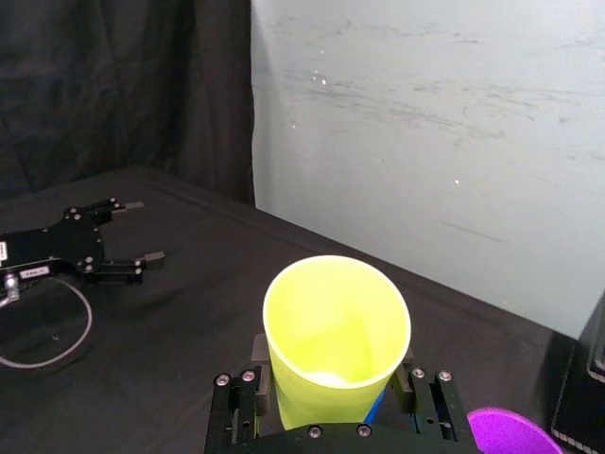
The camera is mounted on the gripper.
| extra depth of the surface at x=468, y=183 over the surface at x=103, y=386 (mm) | 328 |
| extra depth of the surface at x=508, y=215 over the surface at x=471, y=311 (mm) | 203 |
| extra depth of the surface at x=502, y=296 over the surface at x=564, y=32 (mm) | 202 |
